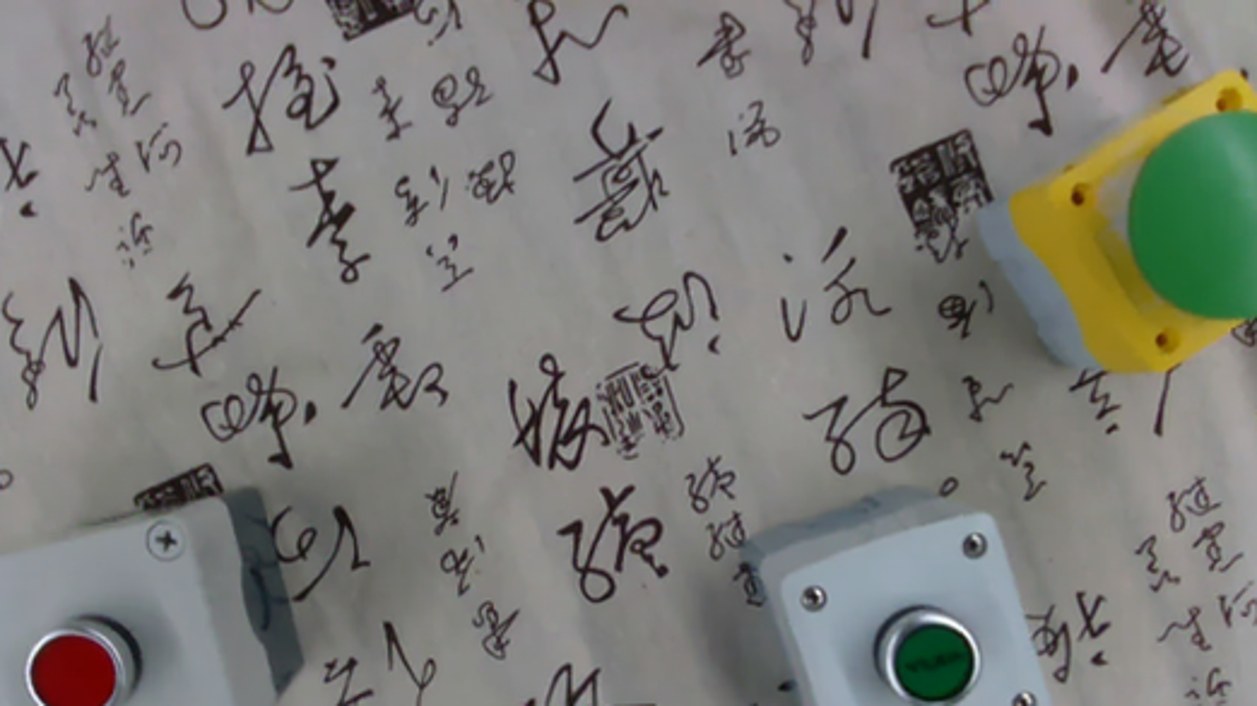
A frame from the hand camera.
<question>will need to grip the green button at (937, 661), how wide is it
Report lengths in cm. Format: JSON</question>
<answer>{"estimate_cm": 2.3}</answer>
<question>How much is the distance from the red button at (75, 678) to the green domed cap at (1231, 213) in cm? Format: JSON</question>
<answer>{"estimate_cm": 35.4}</answer>
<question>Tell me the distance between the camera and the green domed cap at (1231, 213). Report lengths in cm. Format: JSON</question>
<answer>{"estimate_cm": 31.3}</answer>
